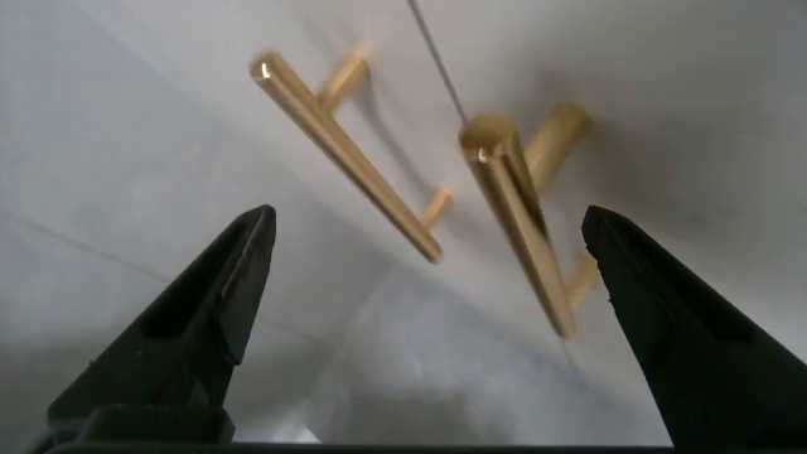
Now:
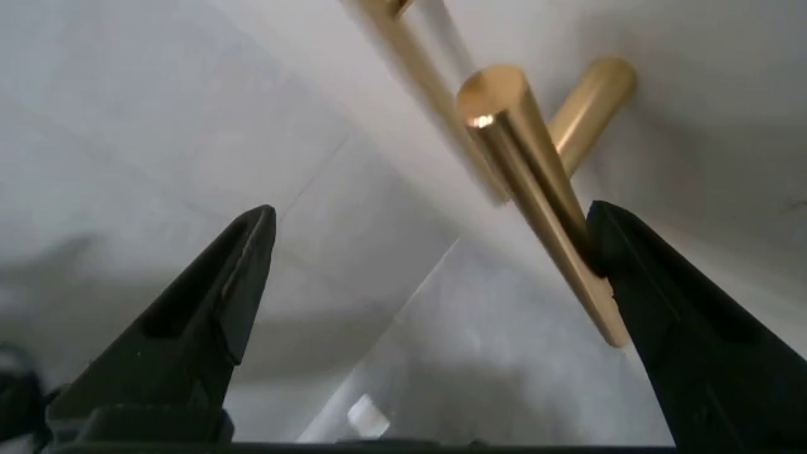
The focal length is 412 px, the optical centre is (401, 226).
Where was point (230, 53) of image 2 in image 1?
[149, 98]
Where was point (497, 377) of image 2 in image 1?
[440, 402]
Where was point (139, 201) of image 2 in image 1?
[46, 256]
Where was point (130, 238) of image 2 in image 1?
[35, 298]
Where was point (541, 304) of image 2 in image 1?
[476, 327]
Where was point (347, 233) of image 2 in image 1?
[282, 272]
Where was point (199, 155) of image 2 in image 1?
[117, 204]
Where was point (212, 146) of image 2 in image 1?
[131, 194]
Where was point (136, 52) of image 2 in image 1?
[40, 99]
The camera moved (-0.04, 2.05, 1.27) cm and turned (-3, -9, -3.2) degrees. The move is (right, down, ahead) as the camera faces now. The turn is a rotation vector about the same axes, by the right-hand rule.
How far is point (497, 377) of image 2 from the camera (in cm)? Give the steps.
In image 1: (440, 402)
Lens distortion: small
With the camera's turn undone = (440, 402) rotated by (3, 9, 3.2) degrees = (496, 385)
Parallax in y = 385 − 377 = 8 px, too small to triangulate
Depth ≈ 76.6 cm
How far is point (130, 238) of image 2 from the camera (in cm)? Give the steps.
In image 1: (35, 298)
Lens distortion: small
With the camera's turn undone = (35, 298) rotated by (3, 9, 3.2) degrees = (137, 253)
Parallax in y = 253 − 238 = 15 px
Pixels from centre = 253 − 226 = 27 px
Depth = (focal length × move down − pixels from centre × move ahead) / parallax = (412 × 2.05 − 27 × 1.27) / 15 = (844.6 − 34.29) / 15 = 810.31 / 15 = 54.0 cm
